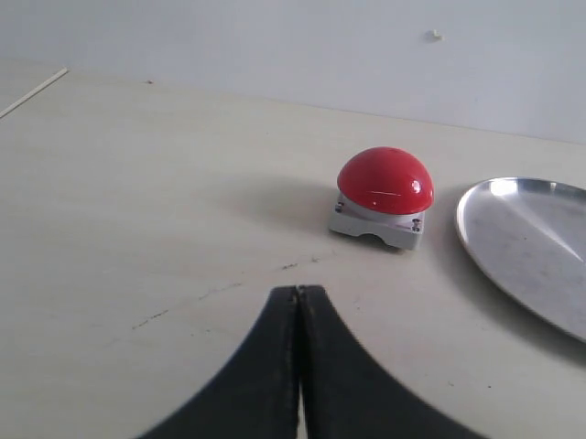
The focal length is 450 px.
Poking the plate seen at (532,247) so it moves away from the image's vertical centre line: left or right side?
left

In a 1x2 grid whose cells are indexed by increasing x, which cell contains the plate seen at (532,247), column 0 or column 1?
column 1

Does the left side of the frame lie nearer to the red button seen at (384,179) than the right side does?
no

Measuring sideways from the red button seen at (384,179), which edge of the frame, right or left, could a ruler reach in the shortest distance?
right

